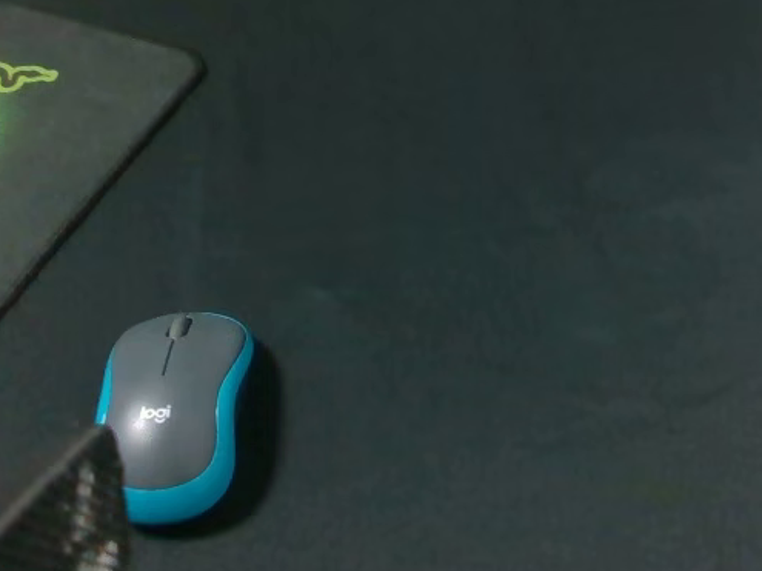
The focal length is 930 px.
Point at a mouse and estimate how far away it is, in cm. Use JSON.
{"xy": [176, 407], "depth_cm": 36.5}
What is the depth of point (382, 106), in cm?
53.0
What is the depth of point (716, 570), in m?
0.365
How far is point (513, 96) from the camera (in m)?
0.540
